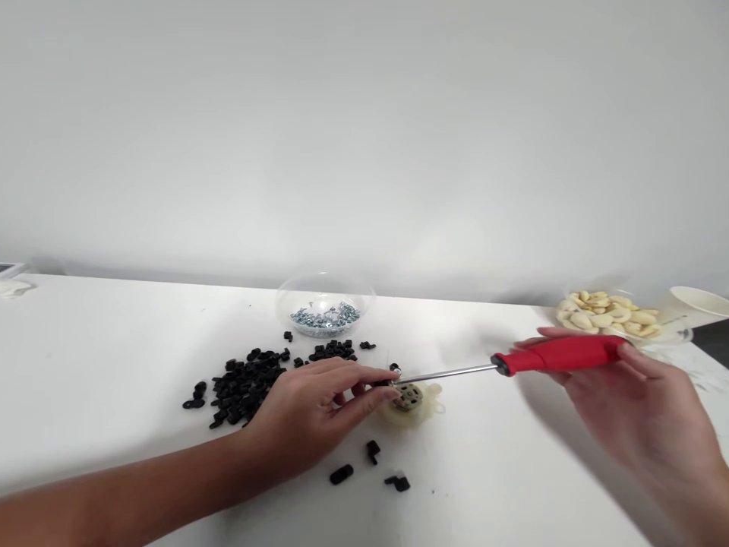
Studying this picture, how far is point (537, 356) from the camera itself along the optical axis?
0.753 ft

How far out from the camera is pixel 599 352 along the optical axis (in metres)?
0.228

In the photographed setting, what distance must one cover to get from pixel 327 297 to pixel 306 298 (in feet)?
0.112

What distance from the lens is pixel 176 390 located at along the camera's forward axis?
250 mm

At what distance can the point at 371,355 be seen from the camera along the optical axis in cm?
32.4

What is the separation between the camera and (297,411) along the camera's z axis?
18.2 cm

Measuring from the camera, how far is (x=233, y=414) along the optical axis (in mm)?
240

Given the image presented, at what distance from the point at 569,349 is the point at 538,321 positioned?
7.98 inches

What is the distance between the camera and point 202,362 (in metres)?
0.280

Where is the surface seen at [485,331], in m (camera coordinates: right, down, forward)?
(0.179, 0.116, 0.377)

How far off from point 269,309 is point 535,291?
21.21 inches

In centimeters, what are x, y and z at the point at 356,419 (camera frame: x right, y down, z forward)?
(-0.8, 16.1, 20.1)

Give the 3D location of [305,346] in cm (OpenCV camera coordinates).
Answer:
(-8.0, 13.0, 31.7)

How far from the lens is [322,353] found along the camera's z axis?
310 mm

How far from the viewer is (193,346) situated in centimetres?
29.5
